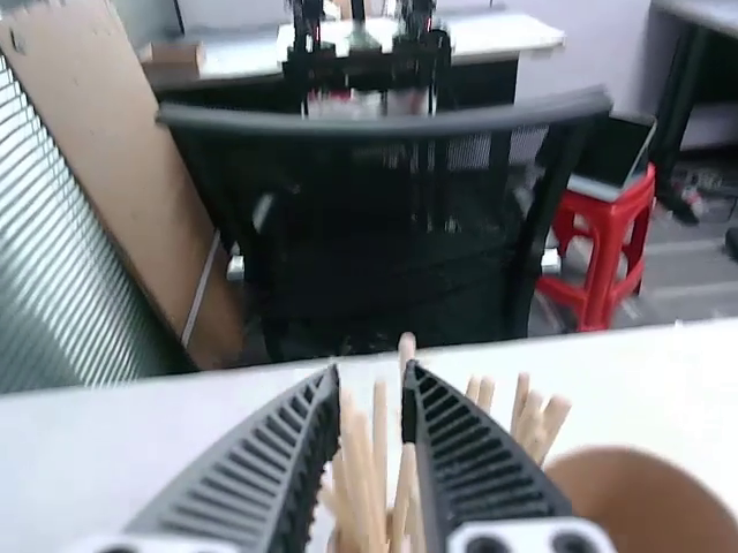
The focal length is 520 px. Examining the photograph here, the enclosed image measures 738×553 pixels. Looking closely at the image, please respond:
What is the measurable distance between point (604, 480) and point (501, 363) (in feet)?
0.807

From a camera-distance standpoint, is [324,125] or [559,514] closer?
[559,514]

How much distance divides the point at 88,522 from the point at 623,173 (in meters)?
1.345

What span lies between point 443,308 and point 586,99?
1.193 feet

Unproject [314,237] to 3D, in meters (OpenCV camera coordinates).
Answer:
(-0.078, -0.057, 0.725)

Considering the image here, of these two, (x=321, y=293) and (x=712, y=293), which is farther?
(x=712, y=293)

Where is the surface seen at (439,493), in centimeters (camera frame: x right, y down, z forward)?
(1.2, 3.6, 8.8)

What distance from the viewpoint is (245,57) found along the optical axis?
1446 millimetres

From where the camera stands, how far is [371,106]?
129.1cm

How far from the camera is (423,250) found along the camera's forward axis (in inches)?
28.78

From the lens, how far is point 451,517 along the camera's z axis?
0.083 m

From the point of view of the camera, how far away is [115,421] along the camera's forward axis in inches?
18.07

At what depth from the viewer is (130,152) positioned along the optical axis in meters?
1.123

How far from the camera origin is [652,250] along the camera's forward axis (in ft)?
6.052

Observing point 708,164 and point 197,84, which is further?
point 708,164

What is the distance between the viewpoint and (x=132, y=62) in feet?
3.841

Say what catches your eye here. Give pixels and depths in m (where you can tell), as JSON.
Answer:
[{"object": "chopsticks", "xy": [379, 455]}, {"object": "black mesh chair", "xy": [381, 219]}, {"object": "red stool", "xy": [605, 236], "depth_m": 1.386}]

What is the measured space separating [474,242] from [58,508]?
1.810 feet
